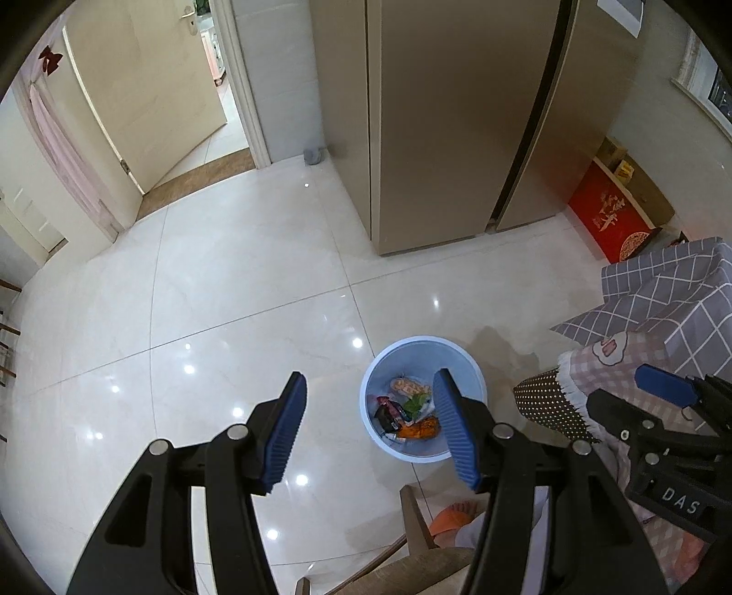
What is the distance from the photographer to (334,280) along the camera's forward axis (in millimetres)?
903

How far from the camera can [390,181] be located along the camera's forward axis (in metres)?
0.63

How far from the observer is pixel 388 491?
628mm

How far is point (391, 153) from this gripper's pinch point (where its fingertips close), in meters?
0.57

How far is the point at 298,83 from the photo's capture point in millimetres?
875

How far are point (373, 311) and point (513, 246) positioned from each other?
60.3 centimetres

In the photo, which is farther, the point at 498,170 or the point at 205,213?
the point at 205,213

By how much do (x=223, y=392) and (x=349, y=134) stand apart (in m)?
0.86

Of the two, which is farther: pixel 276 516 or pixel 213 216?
pixel 213 216

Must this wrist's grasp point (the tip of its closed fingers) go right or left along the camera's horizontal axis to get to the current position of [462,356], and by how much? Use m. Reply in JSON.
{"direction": "right", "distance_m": 0.184}

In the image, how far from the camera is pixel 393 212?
2.414 ft

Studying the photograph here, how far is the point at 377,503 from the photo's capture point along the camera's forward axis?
0.61m

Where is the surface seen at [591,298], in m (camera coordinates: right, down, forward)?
(0.889, -0.030, 0.867)

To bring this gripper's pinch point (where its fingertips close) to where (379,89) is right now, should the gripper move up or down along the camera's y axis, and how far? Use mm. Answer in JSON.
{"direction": "up", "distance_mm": 440}

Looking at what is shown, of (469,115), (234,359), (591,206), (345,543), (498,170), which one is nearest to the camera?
(469,115)

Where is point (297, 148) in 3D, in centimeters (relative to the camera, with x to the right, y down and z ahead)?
(-34.8, -76.5, 118.2)

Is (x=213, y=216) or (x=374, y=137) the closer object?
(x=374, y=137)

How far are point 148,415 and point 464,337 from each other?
109.1cm

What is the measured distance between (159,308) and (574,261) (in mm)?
1685

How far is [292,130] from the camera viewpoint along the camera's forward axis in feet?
3.57

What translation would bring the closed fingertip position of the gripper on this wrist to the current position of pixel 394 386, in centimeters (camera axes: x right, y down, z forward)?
(6.6, 17.4, 58.4)

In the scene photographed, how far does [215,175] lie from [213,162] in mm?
163

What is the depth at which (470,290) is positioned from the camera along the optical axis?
0.88 meters

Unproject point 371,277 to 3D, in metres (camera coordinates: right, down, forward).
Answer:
(0.008, -0.092, 0.905)

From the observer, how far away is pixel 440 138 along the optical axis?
1.793ft

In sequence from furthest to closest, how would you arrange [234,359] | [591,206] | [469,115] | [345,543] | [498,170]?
[591,206] > [234,359] > [498,170] > [345,543] > [469,115]

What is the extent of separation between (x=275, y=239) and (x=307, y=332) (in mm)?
401
